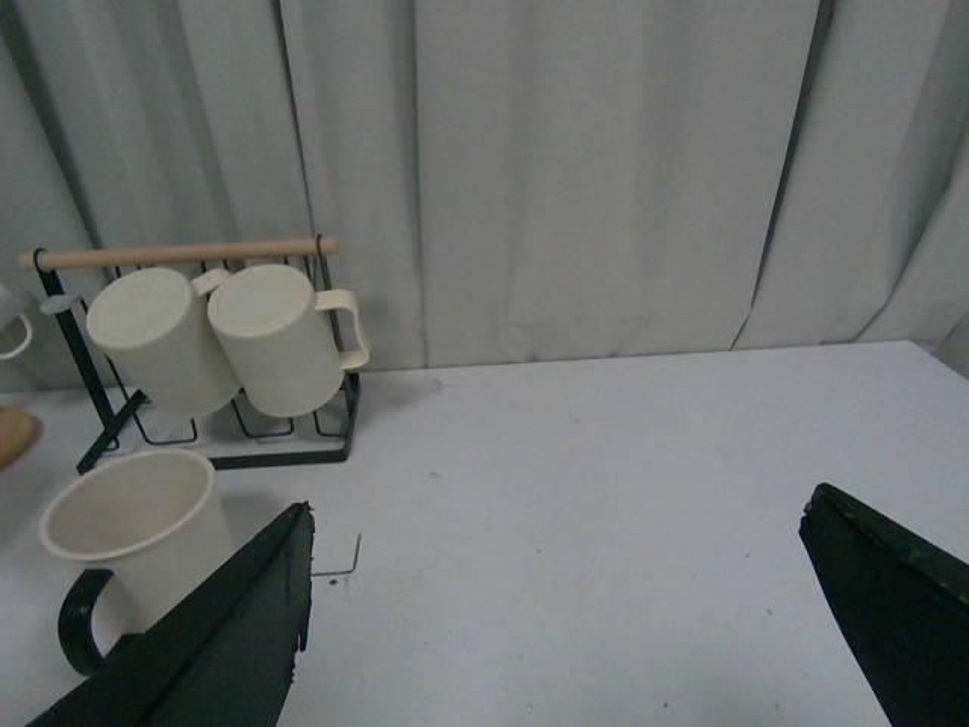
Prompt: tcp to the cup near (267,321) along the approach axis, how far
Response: To be level with the cup near (267,321), the gripper must still advance 12 inches.

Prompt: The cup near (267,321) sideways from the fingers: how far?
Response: Lining my fingers up with the cup near (267,321) takes a sideways move of 6 inches left.

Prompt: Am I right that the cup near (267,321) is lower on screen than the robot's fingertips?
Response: No.

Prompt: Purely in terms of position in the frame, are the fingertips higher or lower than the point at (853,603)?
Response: The fingertips are higher in the frame.

